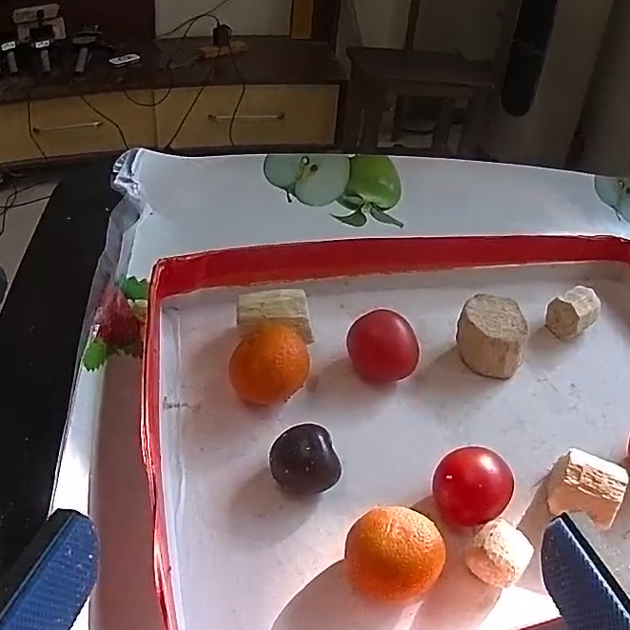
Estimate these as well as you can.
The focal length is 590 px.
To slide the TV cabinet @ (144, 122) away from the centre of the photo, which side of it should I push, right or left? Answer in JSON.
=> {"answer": "right"}
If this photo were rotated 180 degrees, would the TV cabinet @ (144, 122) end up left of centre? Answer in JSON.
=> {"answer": "no"}
